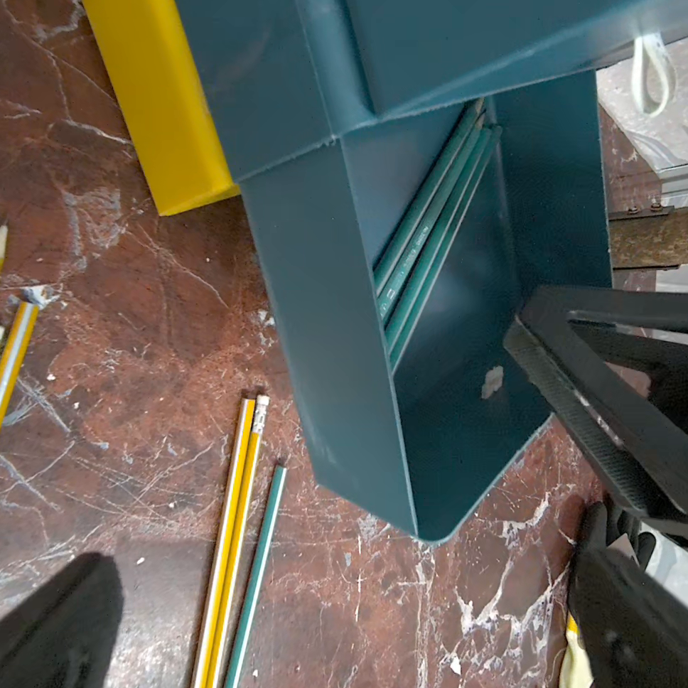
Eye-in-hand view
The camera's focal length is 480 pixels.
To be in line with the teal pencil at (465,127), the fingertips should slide 6.4 cm right.
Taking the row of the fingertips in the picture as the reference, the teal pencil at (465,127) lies above it.
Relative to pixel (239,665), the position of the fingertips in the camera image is higher.
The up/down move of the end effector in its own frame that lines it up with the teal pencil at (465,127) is 5.2 cm up.
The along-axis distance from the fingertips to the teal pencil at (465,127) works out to 20.9 cm.
